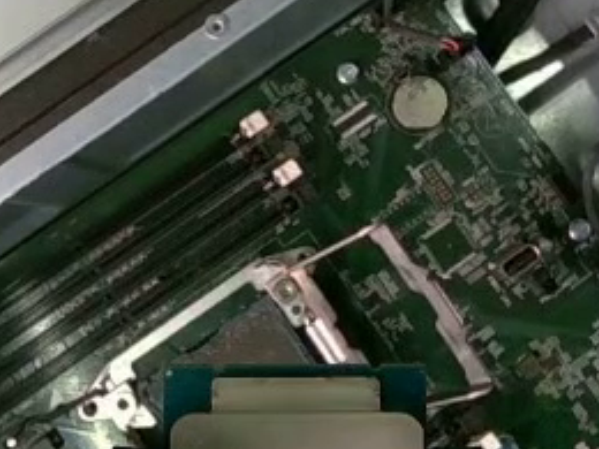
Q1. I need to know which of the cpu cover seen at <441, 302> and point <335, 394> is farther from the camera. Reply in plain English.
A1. the cpu cover seen at <441, 302>

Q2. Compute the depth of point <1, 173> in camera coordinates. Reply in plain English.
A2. Around 18.3 cm.

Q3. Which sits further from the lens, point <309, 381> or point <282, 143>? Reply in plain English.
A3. Point <282, 143> is the more distant one.

